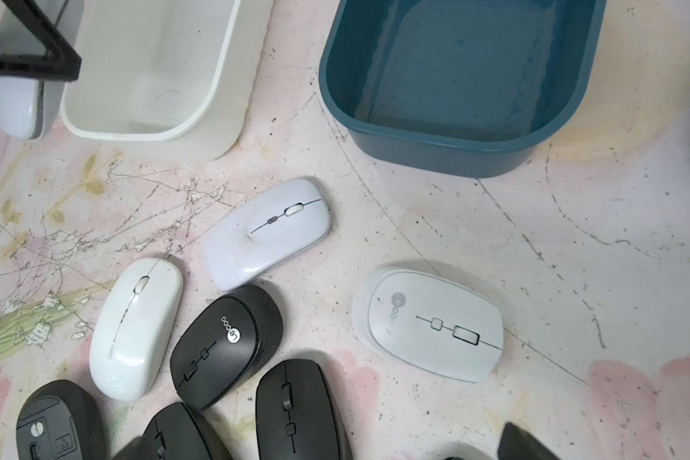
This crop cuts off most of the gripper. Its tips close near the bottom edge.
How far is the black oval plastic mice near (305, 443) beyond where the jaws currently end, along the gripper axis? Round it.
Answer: 4 inches
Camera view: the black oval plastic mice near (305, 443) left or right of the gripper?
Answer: left
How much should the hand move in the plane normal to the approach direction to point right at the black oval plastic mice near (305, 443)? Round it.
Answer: left by 1 inch, down by 5 inches
